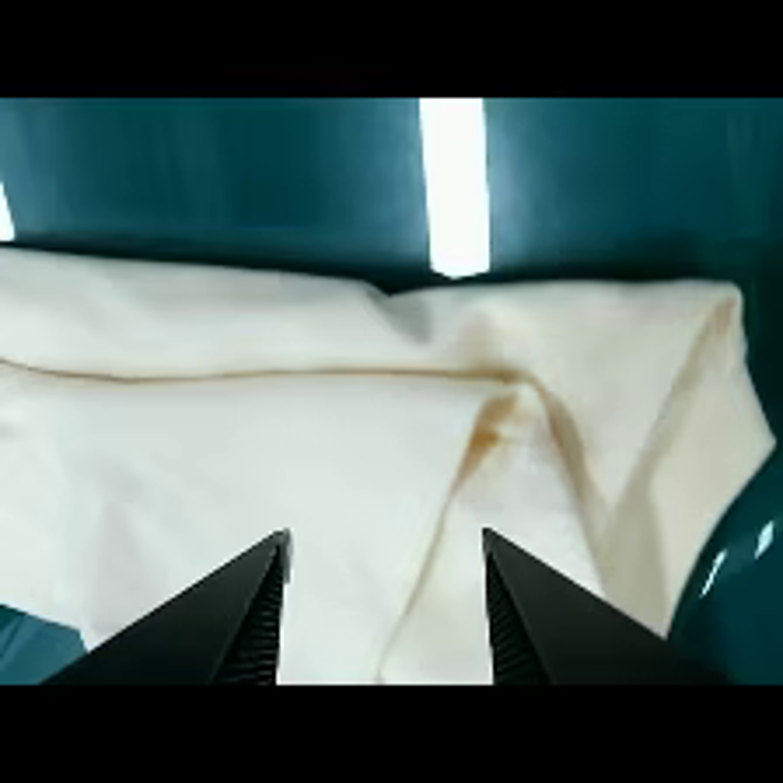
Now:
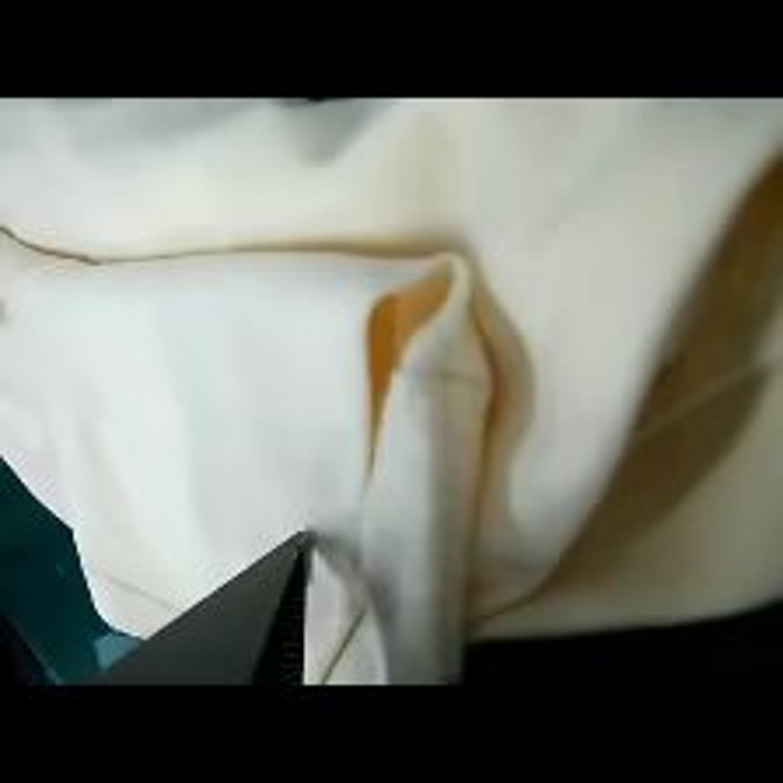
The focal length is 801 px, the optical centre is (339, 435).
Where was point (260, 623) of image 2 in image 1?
on the gripper
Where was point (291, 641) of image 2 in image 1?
on the gripper
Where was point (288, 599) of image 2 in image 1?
on the gripper
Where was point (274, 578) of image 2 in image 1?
on the gripper
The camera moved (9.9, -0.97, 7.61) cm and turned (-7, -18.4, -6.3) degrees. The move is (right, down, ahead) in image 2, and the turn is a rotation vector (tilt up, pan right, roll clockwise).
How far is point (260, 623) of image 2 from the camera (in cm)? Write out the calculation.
Match in image 1: it moves with the camera, so can't triangulate
Depth by eye ≈ 12.3 cm
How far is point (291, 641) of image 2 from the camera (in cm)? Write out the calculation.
Match in image 1: it moves with the camera, so can't triangulate
Depth by eye ≈ 14.3 cm
